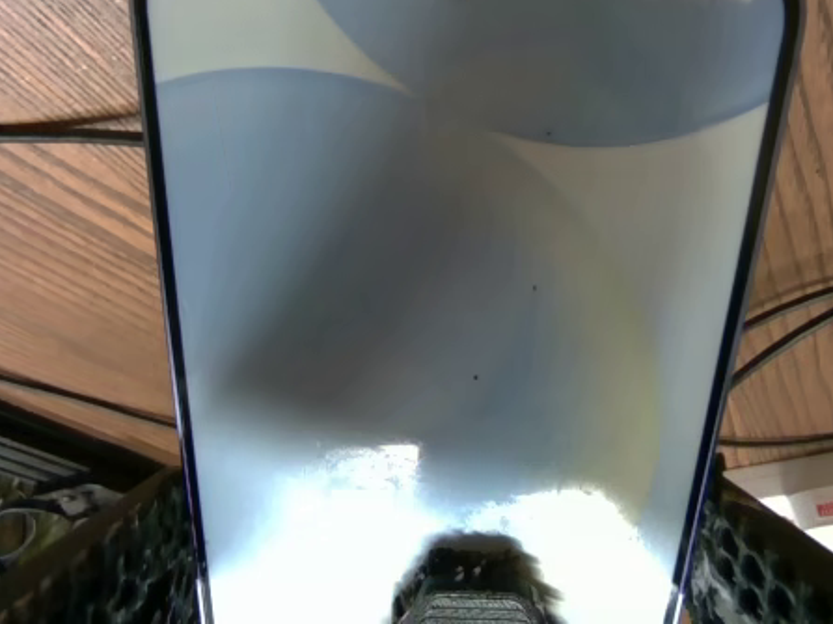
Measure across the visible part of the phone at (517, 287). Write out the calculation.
Physical size ≈ 6.9 cm
Edges: (164, 287), (746, 287)
Size in pixels = 746 − 164 = 582 px
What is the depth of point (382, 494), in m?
0.081
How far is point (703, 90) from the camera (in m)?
0.062
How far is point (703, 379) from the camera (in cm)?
7.4
